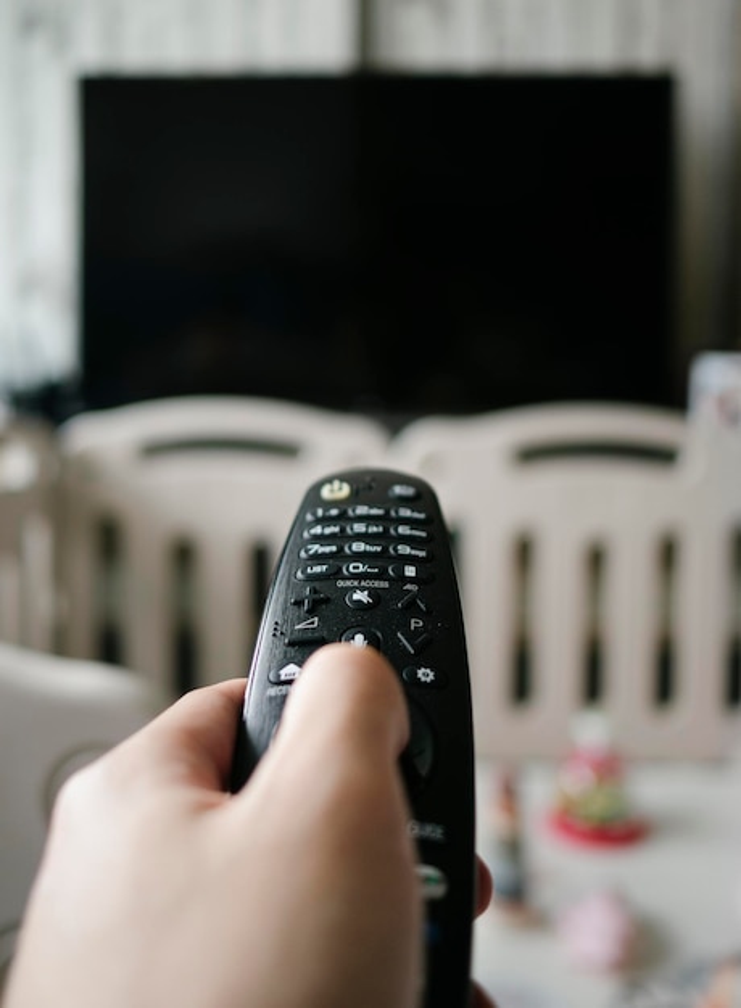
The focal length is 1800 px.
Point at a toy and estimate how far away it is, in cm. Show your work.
Position in the image: (593, 789)
Edge pixels: (585, 710), (600, 846)
Span in the image = sqrt((600 - 585)^2 + (846 - 710)^2) = 137 px
Actual span ≈ 14.8 cm
Distance from the camera = focal length * actual span / span in the image = 1800 * 14.8 / 137 = 194.5 cm
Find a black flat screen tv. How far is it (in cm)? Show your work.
Position in the image: (379, 242)
Edge pixels: (84, 237), (669, 242)
Span in the image = sqrt((669 - 84)^2 + (242 - 237)^2) = 585 px
Actual span ≈ 129.0 cm
Distance from the camera = focal length * actual span / span in the image = 1800 * 129.0 / 585 = 396.9 cm
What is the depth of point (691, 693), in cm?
241.3
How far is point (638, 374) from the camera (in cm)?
397.9
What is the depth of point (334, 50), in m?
4.146
